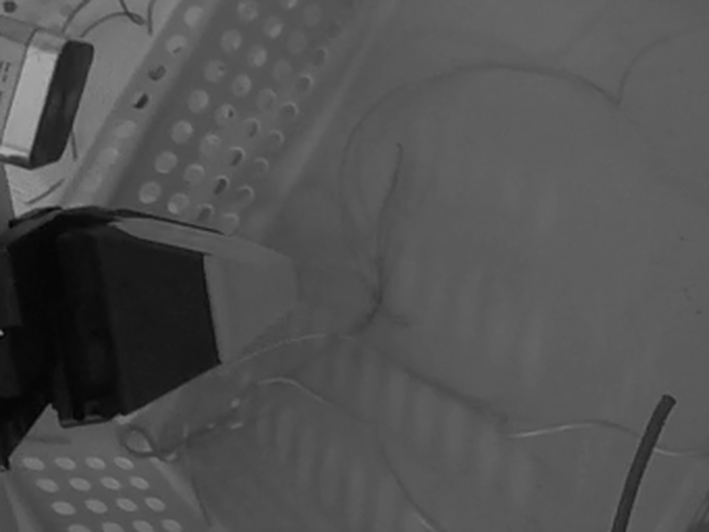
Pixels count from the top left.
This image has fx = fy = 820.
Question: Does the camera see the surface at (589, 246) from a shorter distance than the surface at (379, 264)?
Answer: yes

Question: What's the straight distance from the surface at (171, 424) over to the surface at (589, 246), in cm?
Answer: 21.1 cm

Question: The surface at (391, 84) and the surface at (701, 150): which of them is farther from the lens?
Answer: the surface at (391, 84)

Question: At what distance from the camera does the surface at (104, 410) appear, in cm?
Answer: 25.7 cm

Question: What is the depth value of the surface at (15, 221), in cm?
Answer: 26.0 cm

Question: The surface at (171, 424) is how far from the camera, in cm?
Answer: 38.9 cm

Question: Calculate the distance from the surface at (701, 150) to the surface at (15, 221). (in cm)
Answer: 22.9 cm

